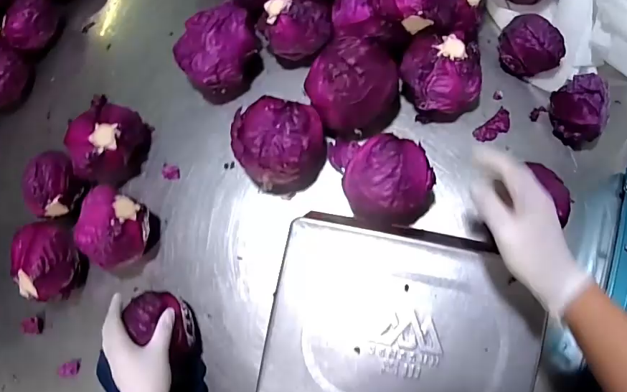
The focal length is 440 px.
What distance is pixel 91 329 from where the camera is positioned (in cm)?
59.3

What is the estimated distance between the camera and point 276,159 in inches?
20.55

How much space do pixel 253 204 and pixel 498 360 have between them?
371mm

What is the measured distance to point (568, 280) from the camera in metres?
0.309

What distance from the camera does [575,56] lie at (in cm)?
56.0

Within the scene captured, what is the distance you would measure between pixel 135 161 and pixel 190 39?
0.198m

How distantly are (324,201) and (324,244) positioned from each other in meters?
0.140

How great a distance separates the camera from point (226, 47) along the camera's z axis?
1.887ft

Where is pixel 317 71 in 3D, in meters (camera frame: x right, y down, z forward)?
(0.002, -0.158, 0.541)

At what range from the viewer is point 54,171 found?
22.72 inches

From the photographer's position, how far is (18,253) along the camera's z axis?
0.528 meters

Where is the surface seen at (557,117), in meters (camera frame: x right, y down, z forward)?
(0.335, -0.125, 0.547)

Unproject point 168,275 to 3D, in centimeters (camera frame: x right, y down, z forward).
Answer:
(-20.8, 10.5, 59.9)

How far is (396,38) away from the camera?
0.563m

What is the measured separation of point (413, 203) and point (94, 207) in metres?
0.411

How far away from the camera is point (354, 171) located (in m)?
0.510
